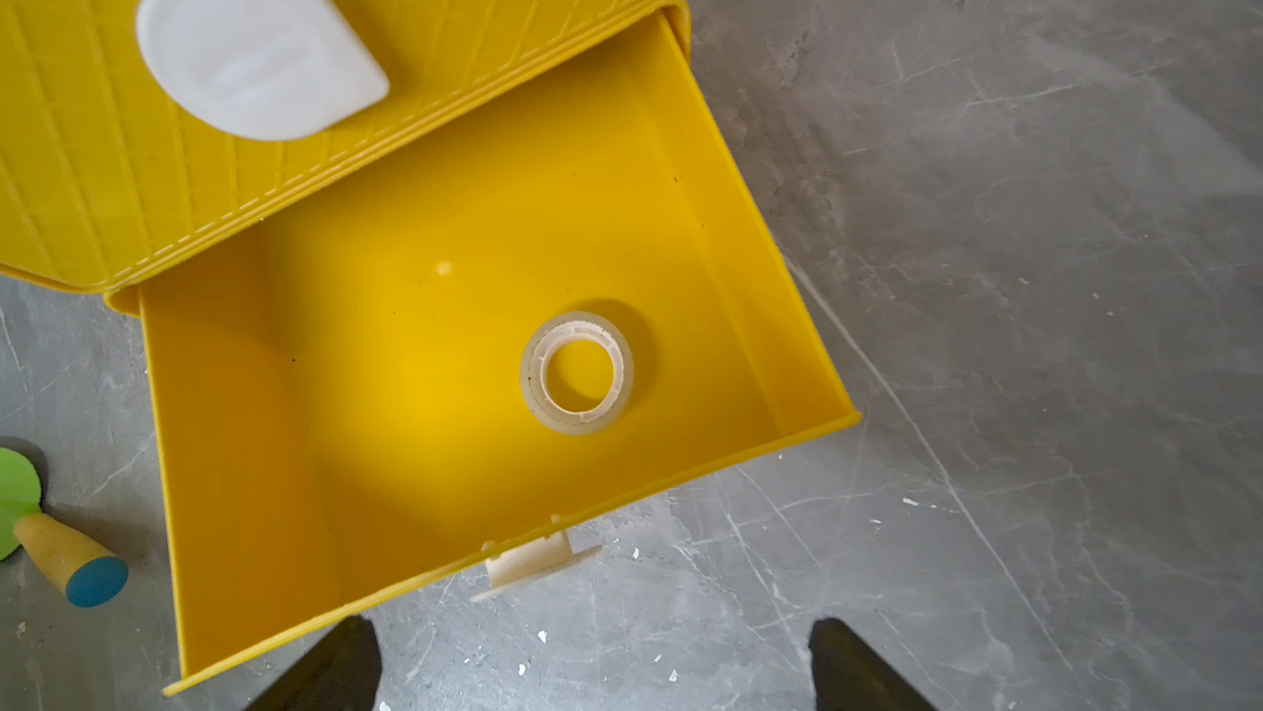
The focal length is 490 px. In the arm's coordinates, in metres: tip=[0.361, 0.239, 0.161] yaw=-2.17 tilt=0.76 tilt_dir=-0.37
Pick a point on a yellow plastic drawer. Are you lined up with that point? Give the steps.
Yellow plastic drawer: pixel (358, 448)
Where the gripper would land if lowered straight down: (648, 564)
Gap right in the picture ≈ -0.108 m
Gap up in the picture ≈ 0.044 m
Picture right, in the arm's axes = (cos(yaw), sin(yaw)) = (cos(-2.17), sin(-2.17)) = (-0.564, -0.826)
Picture up, in the arm's axes = (-sin(yaw), cos(yaw)) = (0.826, -0.564)
Move = gap right × picture right + gap up × picture up = -0.108 × (-0.564, -0.826) + 0.044 × (0.826, -0.564) = (0.097, 0.064) m
New position = tip + move = (0.361, 0.239) + (0.097, 0.064) = (0.458, 0.303) m
Length of the move = √(0.097² + 0.064²) = 0.116 m
Lined up (within 0.02 m)? 0.116 ≥ 0.02, so no
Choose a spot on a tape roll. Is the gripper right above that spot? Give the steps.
Tape roll: pixel (570, 327)
Where the gripper would land if lowered straight down: (648, 564)
Gap right in the picture ≈ -0.019 m
Gap up in the picture ≈ 0.083 m
Picture right, in the arm's axes = (cos(yaw), sin(yaw)) = (cos(-2.17), sin(-2.17)) = (-0.564, -0.826)
Picture up, in the arm's axes = (-sin(yaw), cos(yaw)) = (0.826, -0.564)
Move = gap right × picture right + gap up × picture up = -0.019 × (-0.564, -0.826) + 0.083 × (0.826, -0.564) = (0.079, -0.031) m
New position = tip + move = (0.361, 0.239) + (0.079, -0.031) = (0.440, 0.208) m
Length of the move = √(0.079² + (-0.031)²) = 0.085 m
Lined up (within 0.02 m)? 0.085 ≥ 0.02, so no
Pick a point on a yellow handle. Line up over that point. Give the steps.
Yellow handle: pixel (82, 569)
Where the gripper would land if lowered straight down: (648, 564)
Gap right in the picture ≈ -0.294 m
Gap up in the picture ≈ -0.009 m
Picture right, in the arm's axes = (cos(yaw), sin(yaw)) = (cos(-2.17), sin(-2.17)) = (-0.564, -0.826)
Picture up, in the arm's axes = (-sin(yaw), cos(yaw)) = (0.826, -0.564)
Move = gap right × picture right + gap up × picture up = -0.294 × (-0.564, -0.826) + (-0.009) × (0.826, -0.564) = (0.158, 0.248) m
New position = tip + move = (0.361, 0.239) + (0.158, 0.248) = (0.519, 0.487) m
Length of the move = √(0.158² + 0.248²) = 0.294 m
Lined up already (within 0.02 m)? 0.294 ≥ 0.02, so no
